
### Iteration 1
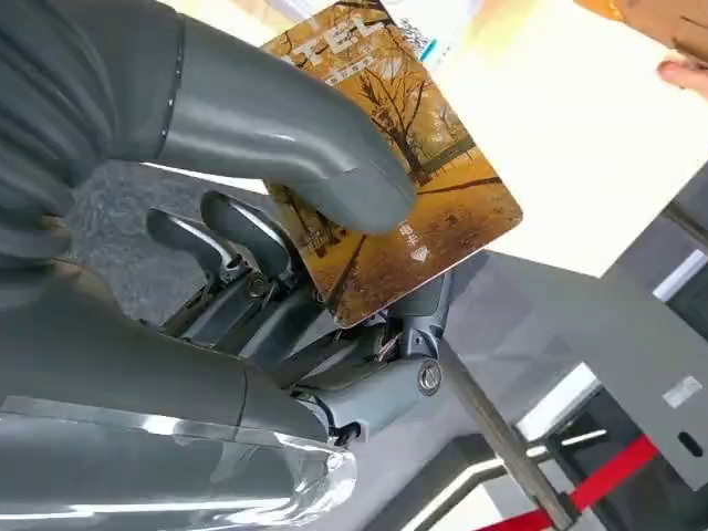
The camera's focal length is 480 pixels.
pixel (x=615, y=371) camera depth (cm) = 95.9
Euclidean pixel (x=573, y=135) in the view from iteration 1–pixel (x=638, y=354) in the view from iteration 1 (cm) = 76.3
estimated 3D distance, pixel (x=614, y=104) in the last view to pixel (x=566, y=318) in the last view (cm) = 81.1

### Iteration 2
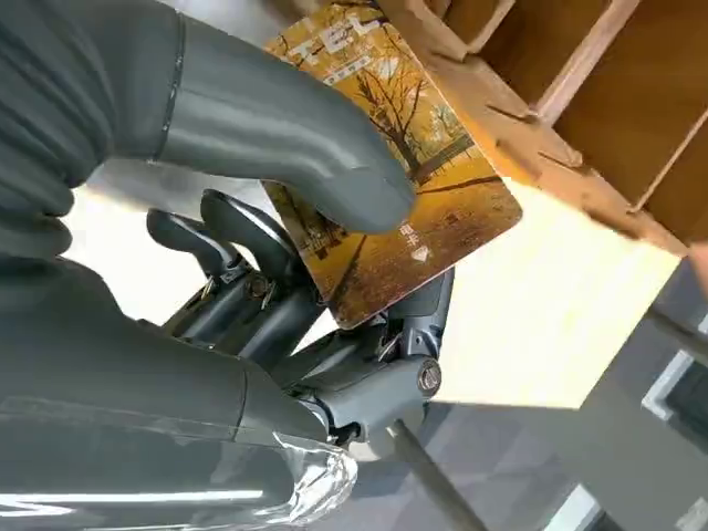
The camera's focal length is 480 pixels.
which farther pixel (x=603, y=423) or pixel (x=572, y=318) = pixel (x=603, y=423)
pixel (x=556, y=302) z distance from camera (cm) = 40.2

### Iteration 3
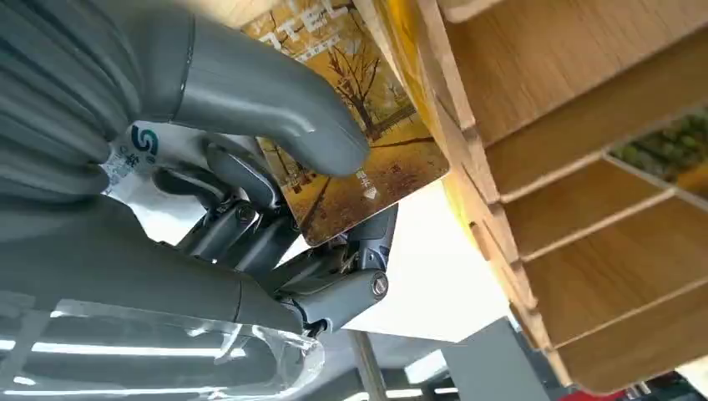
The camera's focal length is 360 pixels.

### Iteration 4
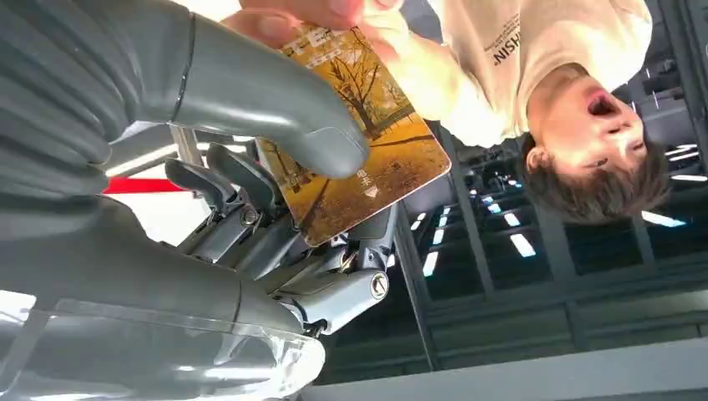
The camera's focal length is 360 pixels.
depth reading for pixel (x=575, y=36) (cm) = 62.2

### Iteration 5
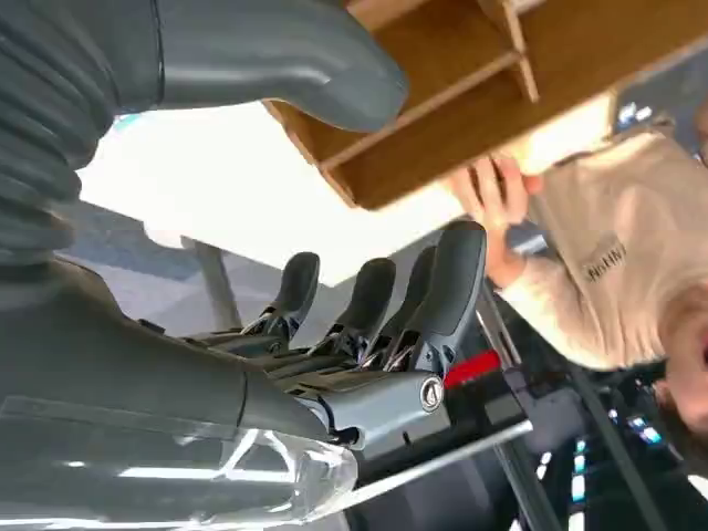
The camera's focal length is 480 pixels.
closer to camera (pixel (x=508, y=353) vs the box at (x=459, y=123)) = box at (x=459, y=123)
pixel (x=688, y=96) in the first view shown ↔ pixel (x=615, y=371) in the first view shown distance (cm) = 71.5
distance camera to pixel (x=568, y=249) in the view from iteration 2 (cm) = 37.3
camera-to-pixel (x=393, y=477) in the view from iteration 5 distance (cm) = 98.2
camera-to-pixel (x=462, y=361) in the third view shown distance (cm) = 102.8
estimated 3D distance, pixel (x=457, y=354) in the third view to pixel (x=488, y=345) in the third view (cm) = 9.2
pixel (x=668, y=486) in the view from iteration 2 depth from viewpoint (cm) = 81.8
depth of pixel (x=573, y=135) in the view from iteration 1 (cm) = 36.7
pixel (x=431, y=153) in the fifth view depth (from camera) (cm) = 23.2
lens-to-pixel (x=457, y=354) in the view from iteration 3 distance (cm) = 104.7
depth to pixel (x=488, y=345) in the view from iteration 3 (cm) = 101.9
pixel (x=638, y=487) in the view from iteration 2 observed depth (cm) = 85.2
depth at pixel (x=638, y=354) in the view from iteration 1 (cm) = 93.7
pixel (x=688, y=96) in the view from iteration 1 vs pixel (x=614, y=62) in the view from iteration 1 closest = pixel (x=614, y=62) in the view from iteration 1
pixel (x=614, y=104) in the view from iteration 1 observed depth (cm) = 36.5
